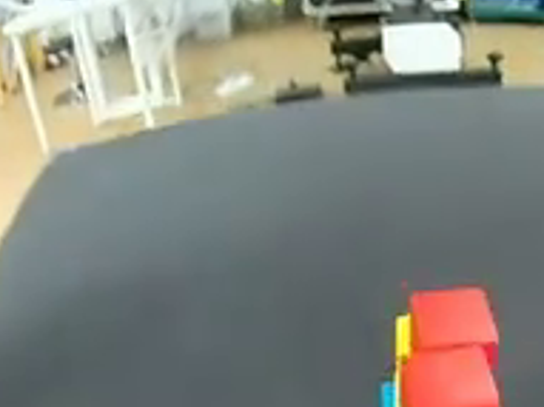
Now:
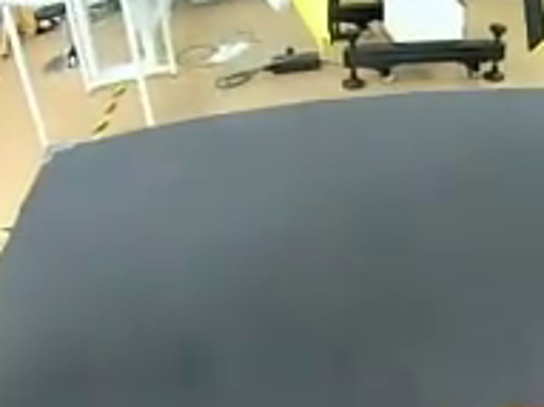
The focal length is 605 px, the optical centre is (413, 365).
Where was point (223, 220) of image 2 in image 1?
[211, 202]
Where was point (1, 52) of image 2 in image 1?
[11, 87]
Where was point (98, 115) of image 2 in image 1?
hidden
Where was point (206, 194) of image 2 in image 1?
[197, 182]
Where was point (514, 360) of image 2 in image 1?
hidden
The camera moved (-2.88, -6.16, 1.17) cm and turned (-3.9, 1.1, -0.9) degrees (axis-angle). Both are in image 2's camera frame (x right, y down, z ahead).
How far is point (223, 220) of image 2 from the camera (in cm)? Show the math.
In image 1: (211, 202)
Lens distortion: too large to triangulate
Depth by eye ≈ 48.5 cm
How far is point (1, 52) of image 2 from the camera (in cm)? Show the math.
In image 1: (11, 87)
Lens distortion: too large to triangulate
Depth by eye ≈ 285.9 cm
